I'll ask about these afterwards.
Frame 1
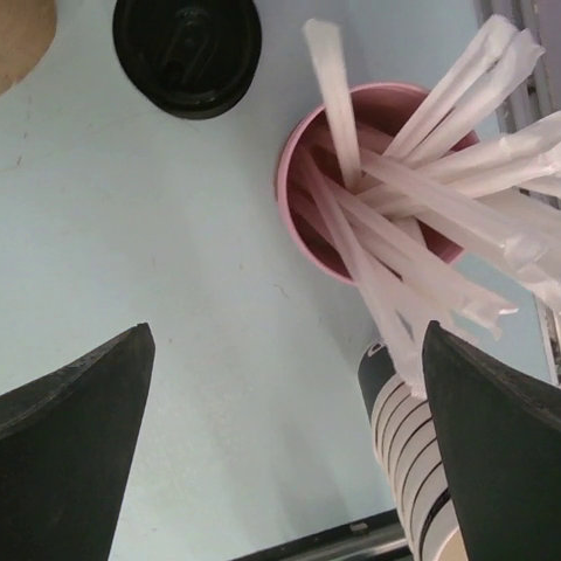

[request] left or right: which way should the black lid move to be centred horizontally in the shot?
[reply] right
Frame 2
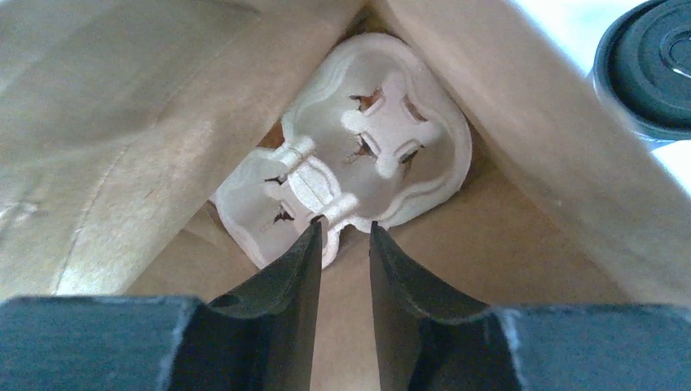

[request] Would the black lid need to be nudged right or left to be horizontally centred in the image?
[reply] left
